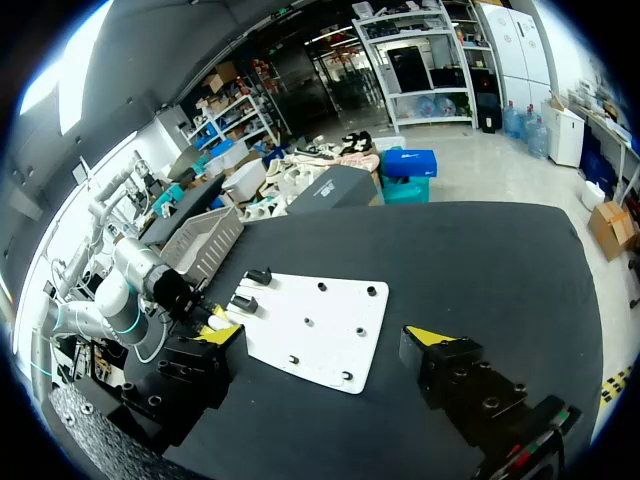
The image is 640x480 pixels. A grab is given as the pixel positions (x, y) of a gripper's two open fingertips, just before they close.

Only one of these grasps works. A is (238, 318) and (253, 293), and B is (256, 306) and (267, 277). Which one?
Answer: A

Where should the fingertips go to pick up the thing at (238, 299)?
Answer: [[233, 307], [264, 310]]

